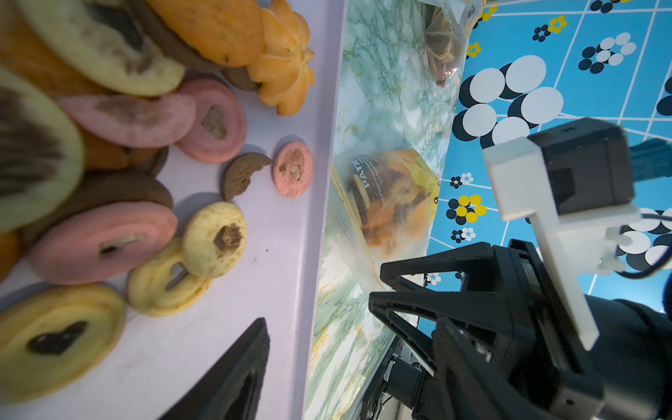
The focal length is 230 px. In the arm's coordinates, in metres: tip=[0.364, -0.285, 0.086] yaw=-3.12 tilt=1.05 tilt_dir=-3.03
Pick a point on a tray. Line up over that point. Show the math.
Tray: pixel (166, 350)
Spot straight below the gripper: (236, 272)
Gap right in the picture: about -0.037 m
Gap up in the picture: about -0.014 m
Picture right, in the arm's axes = (cos(yaw), sin(yaw)) = (cos(-3.12), sin(-3.12)) = (-1.000, -0.022)
Picture up, in the arm's axes = (-sin(yaw), cos(yaw)) = (0.022, -1.000)
Move = gap right * picture right + gap up * picture up = -0.037 * (-1.000, -0.022) + (-0.014) * (0.022, -1.000) = (0.037, 0.015) m
Target = tip + move = (0.364, -0.285) + (0.037, 0.015) = (0.401, -0.270) m
Length of the move = sqrt(0.037^2 + 0.015^2) = 0.040 m
Lined up before the move (within 0.02 m)? 0.040 >= 0.02, so no
